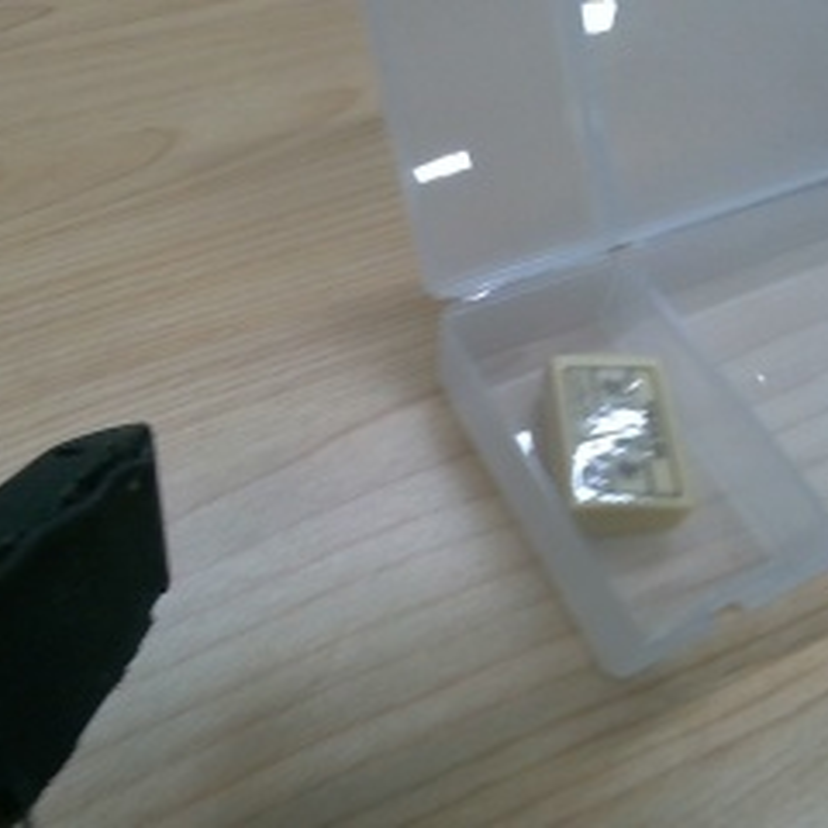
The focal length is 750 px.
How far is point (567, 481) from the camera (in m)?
0.137
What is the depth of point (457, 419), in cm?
15.2
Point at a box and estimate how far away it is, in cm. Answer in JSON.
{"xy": [802, 198], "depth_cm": 17.5}
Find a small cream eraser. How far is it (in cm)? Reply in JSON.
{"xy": [608, 439], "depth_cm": 14.2}
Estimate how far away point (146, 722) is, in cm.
11.8
